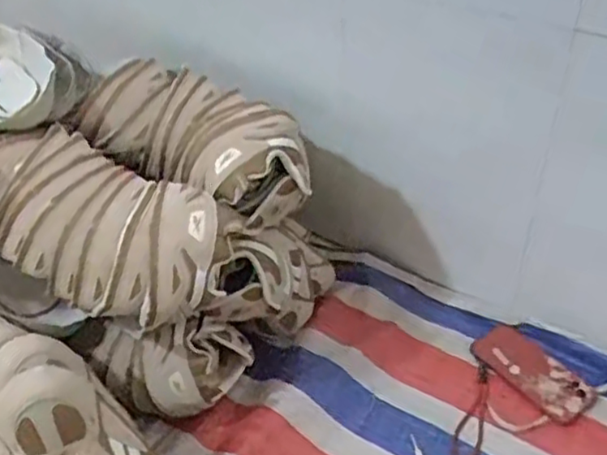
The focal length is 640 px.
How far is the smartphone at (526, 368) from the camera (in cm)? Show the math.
Edges: (486, 334), (583, 412)
Physical size across the view: about 16.7 cm
Size in pixels = sqrt((583 - 486)^2 + (412 - 334)^2) = 124 px
Depth = focal length * physical size / size in pixels = 640 * 16.7 / 124 = 86.2 cm
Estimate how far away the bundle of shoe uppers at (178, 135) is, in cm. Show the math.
Edges: (95, 87), (311, 193)
Physical size across the view: about 31.6 cm
Size in pixels = sqrt((311 - 95)^2 + (193 - 87)^2) = 241 px
Depth = focal length * physical size / size in pixels = 640 * 31.6 / 241 = 83.9 cm
